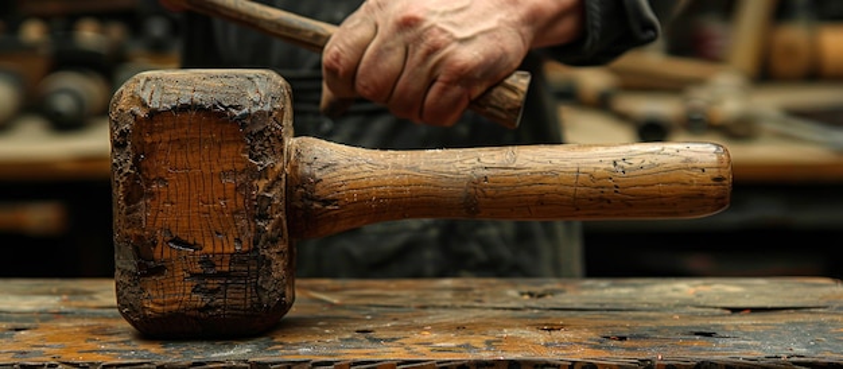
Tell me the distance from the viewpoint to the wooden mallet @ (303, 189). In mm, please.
952
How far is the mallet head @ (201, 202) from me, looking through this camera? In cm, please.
92.7
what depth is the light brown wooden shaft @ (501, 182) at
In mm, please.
951
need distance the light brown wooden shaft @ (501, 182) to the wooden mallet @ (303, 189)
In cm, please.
10.8
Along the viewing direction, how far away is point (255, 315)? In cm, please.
94.7
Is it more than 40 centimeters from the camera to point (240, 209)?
Yes.
